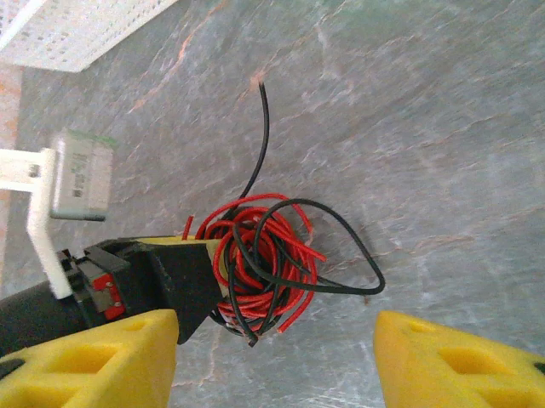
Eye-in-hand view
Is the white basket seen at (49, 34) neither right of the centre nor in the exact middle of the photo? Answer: Yes
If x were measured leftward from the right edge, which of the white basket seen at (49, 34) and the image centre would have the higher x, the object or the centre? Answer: The object
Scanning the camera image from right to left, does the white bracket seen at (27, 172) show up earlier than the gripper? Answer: No
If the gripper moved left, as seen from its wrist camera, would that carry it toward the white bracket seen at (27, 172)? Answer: Yes
